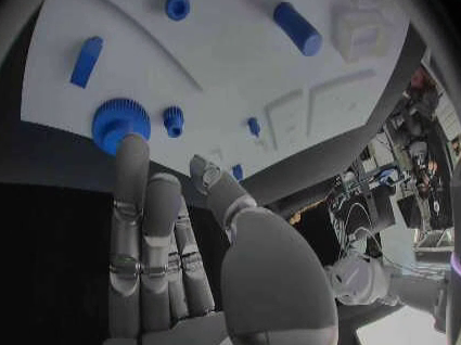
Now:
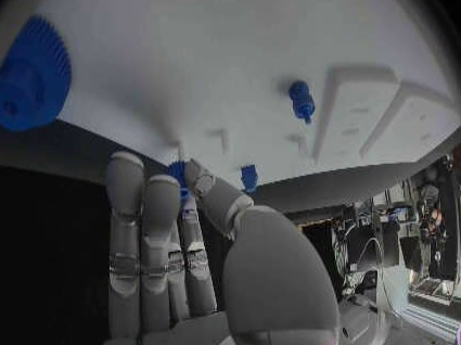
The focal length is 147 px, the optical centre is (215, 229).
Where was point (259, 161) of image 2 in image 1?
[242, 161]
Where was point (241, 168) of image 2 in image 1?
[232, 168]
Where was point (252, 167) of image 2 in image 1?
[238, 166]
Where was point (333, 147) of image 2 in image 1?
[285, 139]
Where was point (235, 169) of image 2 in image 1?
[229, 169]
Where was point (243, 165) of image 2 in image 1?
[233, 165]
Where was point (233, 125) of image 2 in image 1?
[223, 145]
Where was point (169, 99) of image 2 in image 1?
[192, 139]
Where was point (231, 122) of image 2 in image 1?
[222, 144]
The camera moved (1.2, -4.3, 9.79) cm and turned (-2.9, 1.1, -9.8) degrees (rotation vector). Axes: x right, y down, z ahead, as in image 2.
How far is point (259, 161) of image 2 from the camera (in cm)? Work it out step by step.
In image 1: (242, 161)
Lens distortion: too large to triangulate
Estimated depth ~ 16.2 cm
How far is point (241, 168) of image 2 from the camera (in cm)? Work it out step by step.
In image 1: (232, 168)
Lens distortion: too large to triangulate
Estimated depth ~ 17.6 cm
